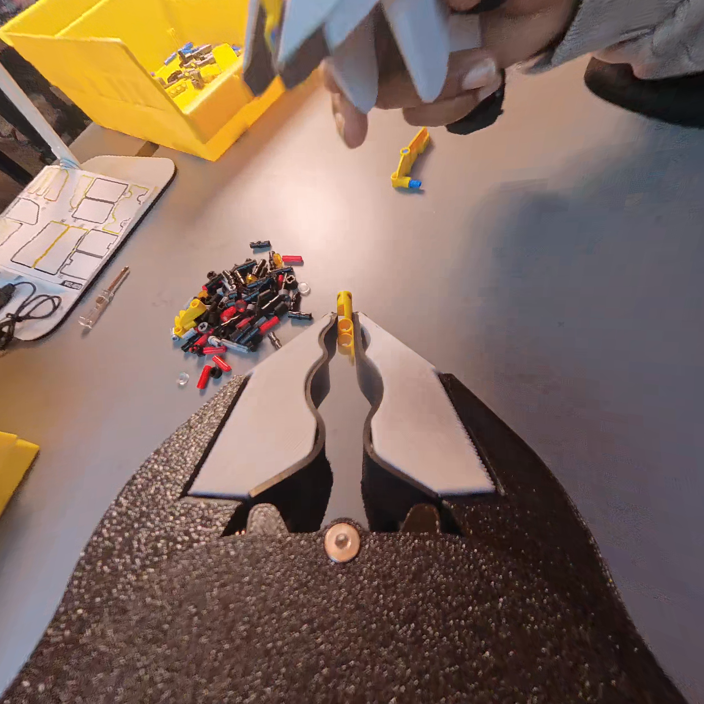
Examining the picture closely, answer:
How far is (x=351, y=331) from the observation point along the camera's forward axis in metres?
0.135

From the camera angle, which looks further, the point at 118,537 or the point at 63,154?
the point at 63,154

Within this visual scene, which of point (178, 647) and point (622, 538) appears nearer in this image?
point (178, 647)

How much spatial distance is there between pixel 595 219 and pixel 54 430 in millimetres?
390

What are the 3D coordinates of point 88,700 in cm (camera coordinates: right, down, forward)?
(-3.2, 4.2, 3.8)

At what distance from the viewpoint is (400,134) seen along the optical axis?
26.1 centimetres

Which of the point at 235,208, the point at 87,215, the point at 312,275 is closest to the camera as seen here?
the point at 312,275

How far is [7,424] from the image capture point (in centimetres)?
23.4

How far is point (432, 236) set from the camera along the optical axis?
211 millimetres

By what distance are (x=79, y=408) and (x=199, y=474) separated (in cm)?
22.9

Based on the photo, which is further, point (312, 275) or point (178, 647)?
point (312, 275)

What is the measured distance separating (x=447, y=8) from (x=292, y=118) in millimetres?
259

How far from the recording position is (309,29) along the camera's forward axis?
2.77 inches

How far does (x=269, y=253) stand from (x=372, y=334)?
16.1cm

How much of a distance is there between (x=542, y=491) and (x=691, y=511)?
11.8 cm

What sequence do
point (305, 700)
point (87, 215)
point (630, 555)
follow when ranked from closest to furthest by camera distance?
1. point (305, 700)
2. point (630, 555)
3. point (87, 215)

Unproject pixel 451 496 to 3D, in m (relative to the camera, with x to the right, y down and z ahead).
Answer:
(0.021, 0.030, 0.064)

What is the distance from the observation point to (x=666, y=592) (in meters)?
0.117

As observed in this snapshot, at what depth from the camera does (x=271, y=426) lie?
3.11 inches

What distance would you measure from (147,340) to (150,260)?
0.286ft

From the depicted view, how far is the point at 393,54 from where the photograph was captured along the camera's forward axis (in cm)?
14.4

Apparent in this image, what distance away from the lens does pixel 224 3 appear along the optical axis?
1.196ft

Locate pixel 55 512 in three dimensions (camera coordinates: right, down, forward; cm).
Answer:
(-18.8, 10.1, 19.4)
